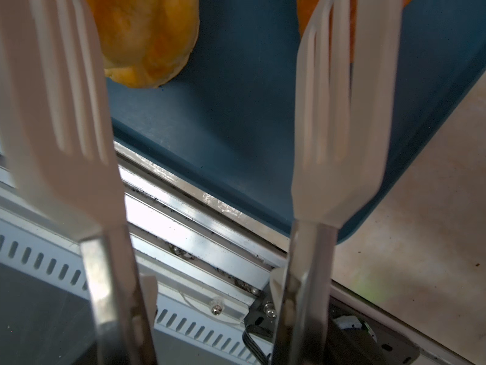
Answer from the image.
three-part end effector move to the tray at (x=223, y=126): 0.6 centimetres right, 5.1 centimetres up, 9.2 centimetres forward.
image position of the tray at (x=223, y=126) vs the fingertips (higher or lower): Higher.
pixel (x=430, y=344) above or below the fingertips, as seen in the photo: Below.
